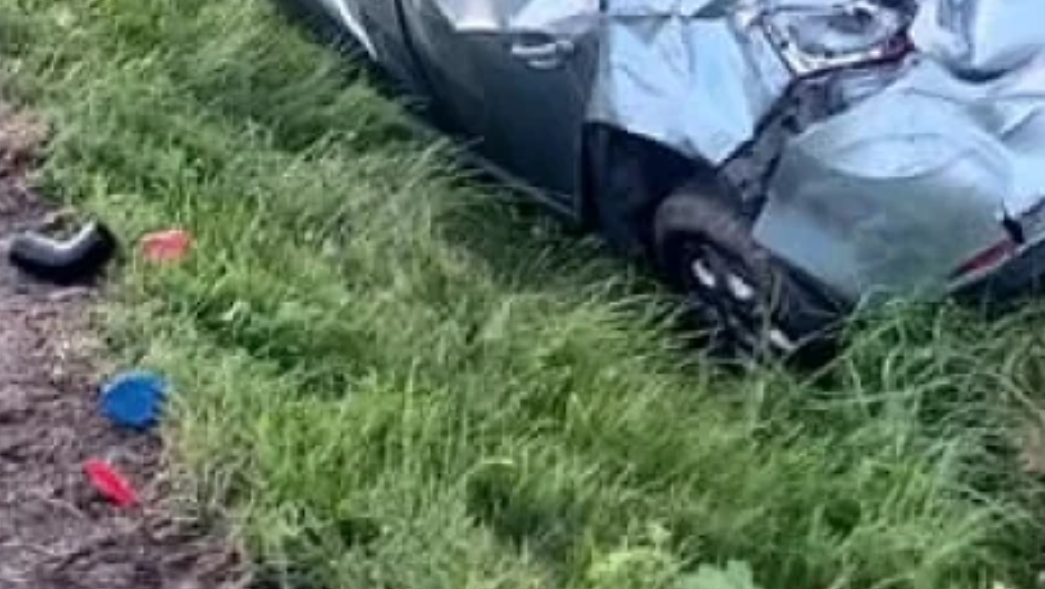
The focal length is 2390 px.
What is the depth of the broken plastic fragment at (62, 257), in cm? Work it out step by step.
Endpoints: (6, 255), (118, 247)
Physical size ≈ 21.2 cm
Size in the image = √((118 − 6)² + (255 − 247)²) = 112 px
Distance from the camera = focal length × physical size ÷ size in the image = 2390 × 21.2 ÷ 112 = 452.4 cm
